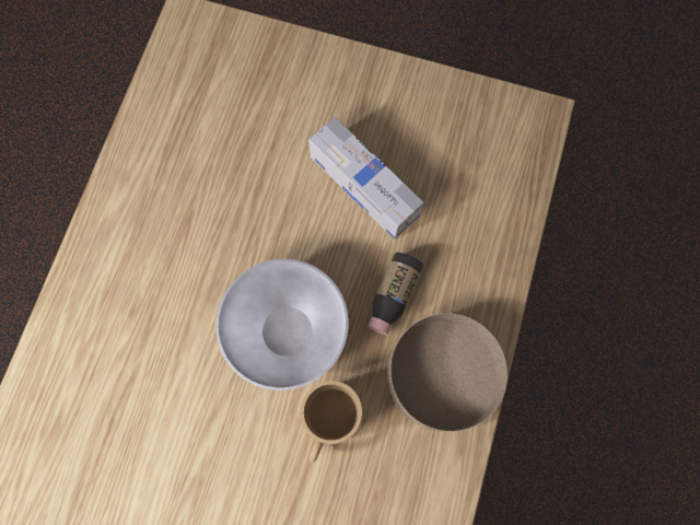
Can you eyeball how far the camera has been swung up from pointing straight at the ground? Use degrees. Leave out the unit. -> 14
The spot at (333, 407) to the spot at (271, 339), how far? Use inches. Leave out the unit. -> 5.0
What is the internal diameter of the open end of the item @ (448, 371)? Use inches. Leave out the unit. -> 5.9
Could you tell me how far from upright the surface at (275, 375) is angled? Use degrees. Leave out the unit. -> 34
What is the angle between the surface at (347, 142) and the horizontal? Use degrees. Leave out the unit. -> 0
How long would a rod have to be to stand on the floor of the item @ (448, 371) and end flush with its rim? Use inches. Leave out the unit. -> 2.3
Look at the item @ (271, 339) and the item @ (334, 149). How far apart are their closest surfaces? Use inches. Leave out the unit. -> 4.7
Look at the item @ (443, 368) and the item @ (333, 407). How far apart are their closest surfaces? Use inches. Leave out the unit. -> 1.8
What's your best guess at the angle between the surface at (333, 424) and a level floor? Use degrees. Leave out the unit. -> 0
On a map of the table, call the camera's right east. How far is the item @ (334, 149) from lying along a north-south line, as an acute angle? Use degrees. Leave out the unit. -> 44
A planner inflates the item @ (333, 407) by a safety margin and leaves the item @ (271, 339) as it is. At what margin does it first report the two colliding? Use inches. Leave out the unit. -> 0.2
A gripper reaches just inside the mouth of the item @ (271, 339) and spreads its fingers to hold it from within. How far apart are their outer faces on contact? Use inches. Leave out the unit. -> 6.5
